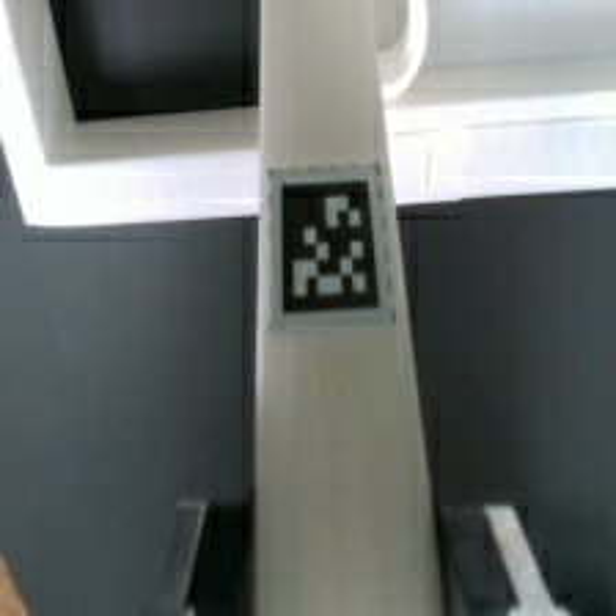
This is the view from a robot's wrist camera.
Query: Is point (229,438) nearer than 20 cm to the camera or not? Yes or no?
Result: No
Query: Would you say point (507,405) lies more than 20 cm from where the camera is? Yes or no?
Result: Yes
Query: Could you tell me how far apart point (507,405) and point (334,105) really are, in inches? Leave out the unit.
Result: 9.5
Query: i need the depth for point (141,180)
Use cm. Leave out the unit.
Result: 21.8
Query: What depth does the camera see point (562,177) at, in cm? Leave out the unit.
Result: 20.5
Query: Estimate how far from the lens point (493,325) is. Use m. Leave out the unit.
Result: 0.275
